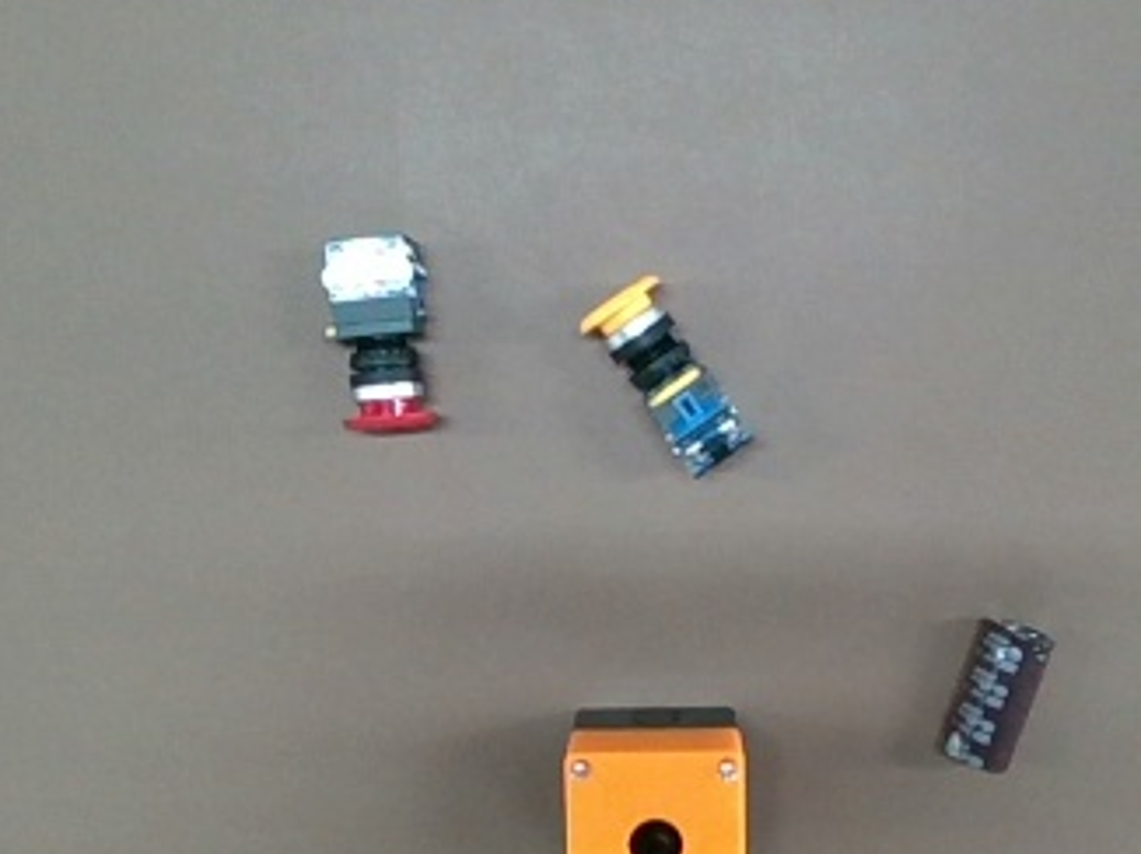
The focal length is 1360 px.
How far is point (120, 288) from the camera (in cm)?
57.2
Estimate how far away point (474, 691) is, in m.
0.601
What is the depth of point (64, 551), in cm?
58.9
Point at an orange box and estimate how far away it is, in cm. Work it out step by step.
Location: (652, 771)
Endpoints: (568, 822), (743, 822)
Size in pixels = 743 − 568 = 175 px
Actual size ≈ 7.0 cm
Depth = focal length × actual size ÷ size in pixels = 1360 × 7.0 ÷ 175 = 54.4 cm
